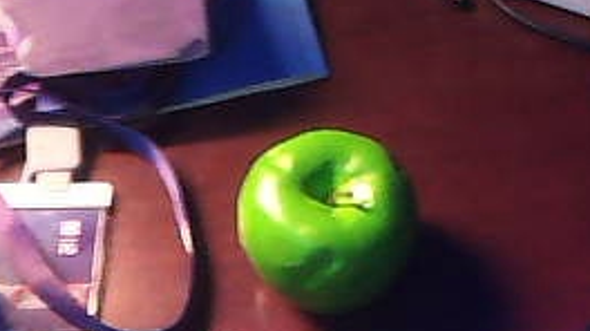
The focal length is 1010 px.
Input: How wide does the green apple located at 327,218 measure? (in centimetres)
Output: 8.1
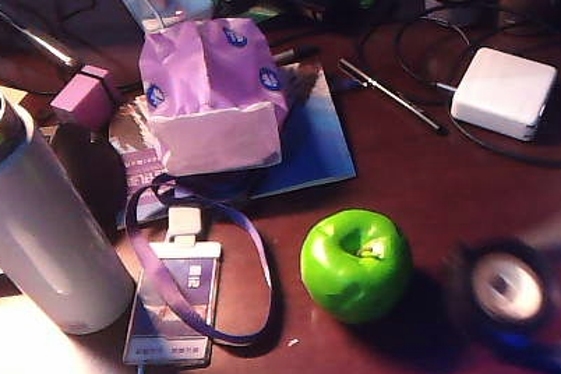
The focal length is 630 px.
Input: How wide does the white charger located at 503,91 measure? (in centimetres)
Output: 7.9
